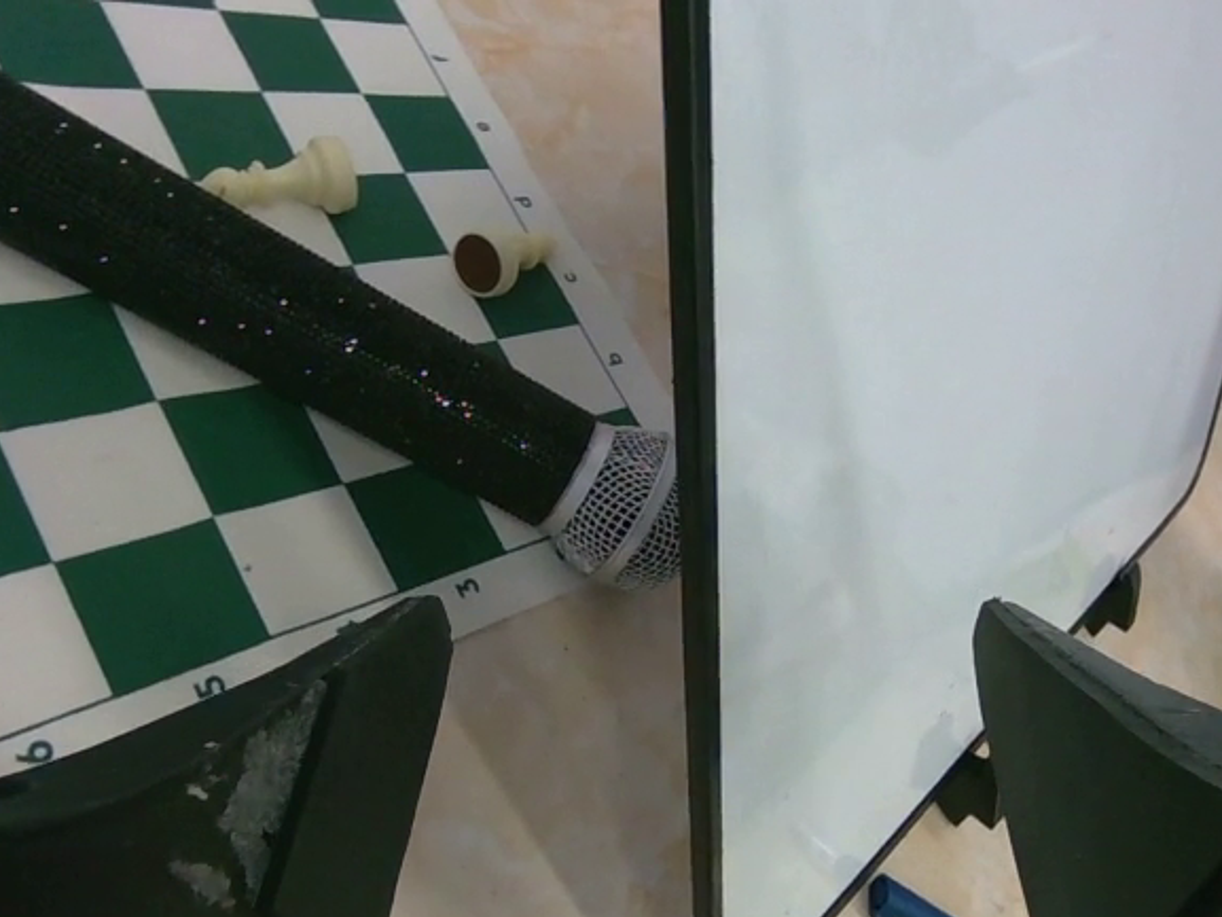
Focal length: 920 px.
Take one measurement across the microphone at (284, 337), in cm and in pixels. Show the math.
True size ≈ 3.8 cm
Opposite edges: (260, 383), (325, 264)
Apparent size = √((325 - 260)² + (383 - 264)²) = 136 px
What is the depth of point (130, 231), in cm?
23.7
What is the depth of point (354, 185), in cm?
29.6
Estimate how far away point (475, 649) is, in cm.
26.7
